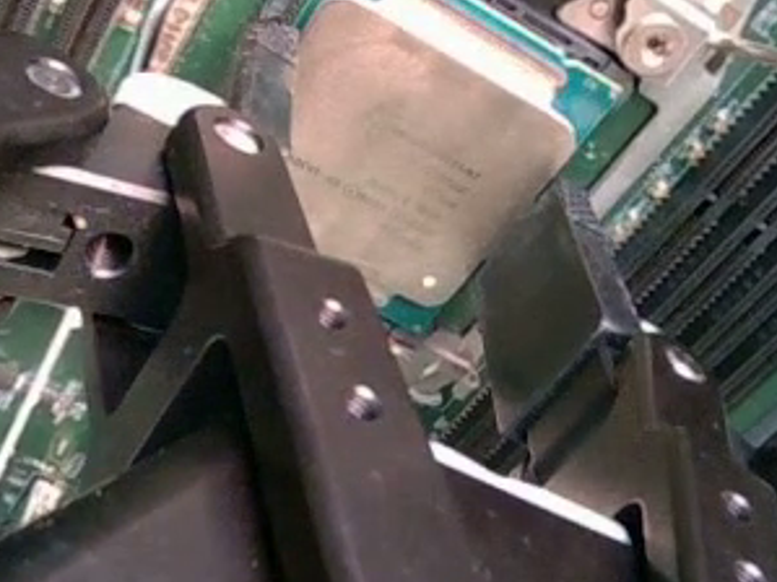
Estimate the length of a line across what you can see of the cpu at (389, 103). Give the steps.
Real size ≈ 4.4 cm
Endpoints: (296, 24), (519, 214)
Size in the image = √((519 - 296)² + (214 - 24)²) = 293 px
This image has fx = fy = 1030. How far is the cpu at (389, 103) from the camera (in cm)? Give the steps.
Distance = focal length · real size / size in the image = 1030 · 4.4 / 293 = 15.5 cm
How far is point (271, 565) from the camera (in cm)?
6.9
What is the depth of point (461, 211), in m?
0.156
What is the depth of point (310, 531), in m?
0.067
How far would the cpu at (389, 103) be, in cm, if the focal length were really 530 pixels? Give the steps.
Distance = focal length · real size / size in the image = 530 · 4.4 / 293 = 8.0 cm
